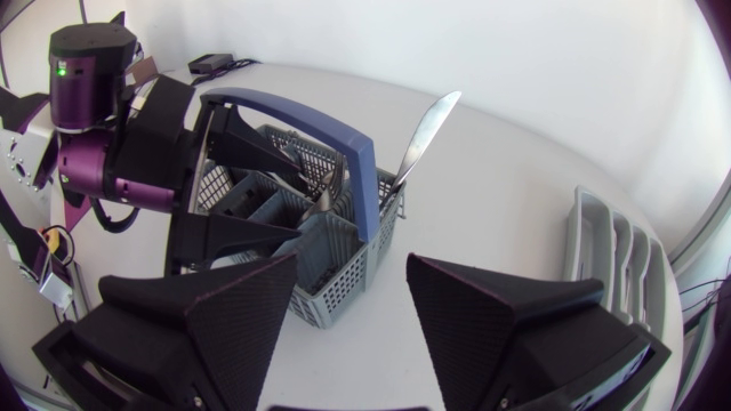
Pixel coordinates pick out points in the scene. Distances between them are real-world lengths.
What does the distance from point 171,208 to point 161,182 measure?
0.022 meters

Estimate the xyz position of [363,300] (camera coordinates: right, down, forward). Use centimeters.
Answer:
(1.0, 12.9, 29.0)

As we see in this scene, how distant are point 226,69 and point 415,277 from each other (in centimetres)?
109.4

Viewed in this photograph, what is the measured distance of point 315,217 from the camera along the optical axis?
235 mm

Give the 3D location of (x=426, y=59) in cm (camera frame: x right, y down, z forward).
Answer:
(18.8, -34.9, 60.2)

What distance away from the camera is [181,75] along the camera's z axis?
96.9cm

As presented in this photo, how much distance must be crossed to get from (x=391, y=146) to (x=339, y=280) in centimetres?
33.5

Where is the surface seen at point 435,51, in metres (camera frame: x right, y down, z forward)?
(0.207, -0.361, 0.574)

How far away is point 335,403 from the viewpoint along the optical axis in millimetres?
205

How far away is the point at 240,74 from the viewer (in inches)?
32.92

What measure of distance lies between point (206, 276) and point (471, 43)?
672 millimetres

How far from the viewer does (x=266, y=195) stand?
289 mm

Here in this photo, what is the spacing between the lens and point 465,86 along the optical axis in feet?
1.945

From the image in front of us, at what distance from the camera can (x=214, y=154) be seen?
0.188 meters

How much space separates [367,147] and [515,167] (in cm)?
43.1

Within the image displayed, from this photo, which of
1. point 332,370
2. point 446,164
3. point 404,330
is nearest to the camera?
point 332,370

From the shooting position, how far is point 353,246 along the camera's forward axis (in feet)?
0.780

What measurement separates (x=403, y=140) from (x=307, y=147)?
26.1 cm

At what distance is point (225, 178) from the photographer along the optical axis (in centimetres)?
31.1

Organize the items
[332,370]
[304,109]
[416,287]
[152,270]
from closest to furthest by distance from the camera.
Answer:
1. [416,287]
2. [304,109]
3. [332,370]
4. [152,270]

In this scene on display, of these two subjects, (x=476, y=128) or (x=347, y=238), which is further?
(x=476, y=128)

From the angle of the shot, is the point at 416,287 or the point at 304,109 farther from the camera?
the point at 304,109

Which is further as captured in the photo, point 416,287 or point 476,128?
point 476,128
